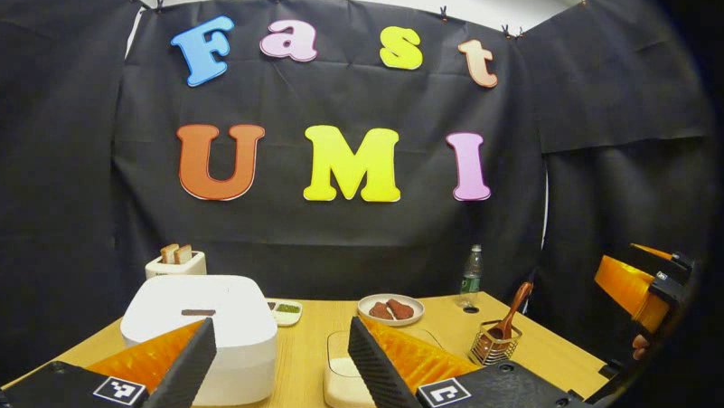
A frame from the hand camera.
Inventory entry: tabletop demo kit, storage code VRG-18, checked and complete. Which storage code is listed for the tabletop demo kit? The storage code listed is VRG-18.
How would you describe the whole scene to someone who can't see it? A light wooden table stands against black fabric decorated with big colourful letters spelling "Fast UMI". On it are a toaster holding bread, a large white rounded container, a plate of brown food, a clear bottle and a basket-like holder with a wooden-looking utensil. Orange and black gripper jaws reach in from the bottom, and another orange gripper piece shows at the right.
What's the depth of the bottle at (x=471, y=276) in this frame? Tell me briefly. Estimated at 842 mm.
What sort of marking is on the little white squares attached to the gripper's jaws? They carry blocky black-and-white patterns, like square coded markers.
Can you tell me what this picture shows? It shows a wooden table set with food and kitchen items in front of a black curtain with colourful letters, seen from between a gripper's orange jaws.
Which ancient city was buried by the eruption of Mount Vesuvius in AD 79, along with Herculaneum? Pompeii was buried by that eruption.
